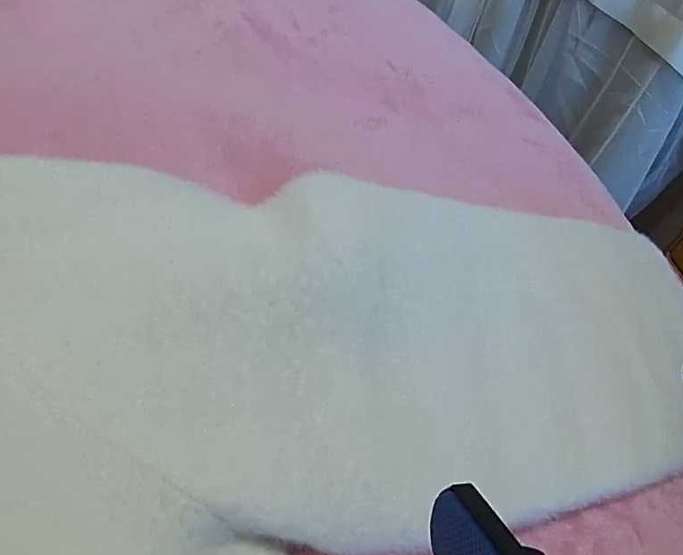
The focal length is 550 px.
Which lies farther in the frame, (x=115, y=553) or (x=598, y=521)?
(x=598, y=521)

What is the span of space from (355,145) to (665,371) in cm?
23.0

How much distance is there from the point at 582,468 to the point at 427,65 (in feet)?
1.008

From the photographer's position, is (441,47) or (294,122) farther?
(441,47)

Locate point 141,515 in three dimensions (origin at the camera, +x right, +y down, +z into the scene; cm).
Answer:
(-6.7, 8.4, 16.9)

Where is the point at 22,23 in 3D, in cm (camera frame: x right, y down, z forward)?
(-24.3, -21.9, 35.7)

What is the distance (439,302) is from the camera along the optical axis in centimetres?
26.8

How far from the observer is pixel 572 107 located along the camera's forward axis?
892 millimetres

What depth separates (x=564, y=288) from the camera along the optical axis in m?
0.298

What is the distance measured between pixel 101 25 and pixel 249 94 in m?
0.149

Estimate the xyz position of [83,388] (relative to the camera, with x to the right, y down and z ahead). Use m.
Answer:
(-0.099, 0.043, 0.191)

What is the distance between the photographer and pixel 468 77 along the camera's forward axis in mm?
412

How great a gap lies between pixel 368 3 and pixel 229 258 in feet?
1.060

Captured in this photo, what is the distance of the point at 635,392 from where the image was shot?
267mm

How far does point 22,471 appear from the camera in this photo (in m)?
0.166

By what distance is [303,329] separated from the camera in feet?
0.783

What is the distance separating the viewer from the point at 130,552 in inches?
6.35

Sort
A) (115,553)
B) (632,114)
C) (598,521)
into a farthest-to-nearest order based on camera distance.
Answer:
(632,114) → (598,521) → (115,553)

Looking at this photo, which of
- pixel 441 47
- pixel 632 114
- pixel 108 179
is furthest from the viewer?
pixel 632 114

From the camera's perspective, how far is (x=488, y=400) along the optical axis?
24.3 cm

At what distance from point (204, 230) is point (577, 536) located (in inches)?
8.99

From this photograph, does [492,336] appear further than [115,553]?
Yes

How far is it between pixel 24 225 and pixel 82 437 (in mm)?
115
